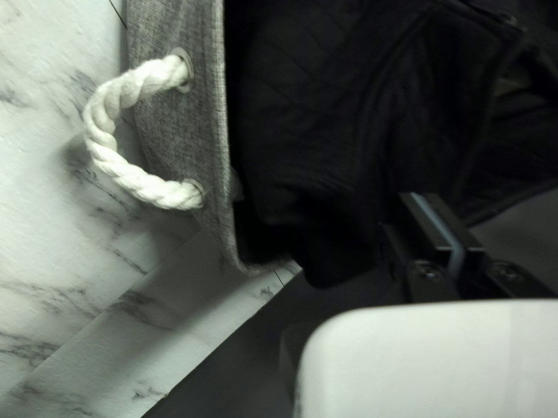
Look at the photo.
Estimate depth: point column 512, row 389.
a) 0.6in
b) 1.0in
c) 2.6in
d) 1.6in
c) 2.6in
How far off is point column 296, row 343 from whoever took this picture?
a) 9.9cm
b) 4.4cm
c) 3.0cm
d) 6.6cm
a) 9.9cm
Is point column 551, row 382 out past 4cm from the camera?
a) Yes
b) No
a) Yes
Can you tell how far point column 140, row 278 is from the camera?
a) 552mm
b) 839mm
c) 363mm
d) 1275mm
c) 363mm
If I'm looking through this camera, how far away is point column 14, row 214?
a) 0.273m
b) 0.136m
a) 0.273m
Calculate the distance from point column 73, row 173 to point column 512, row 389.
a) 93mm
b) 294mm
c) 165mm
b) 294mm
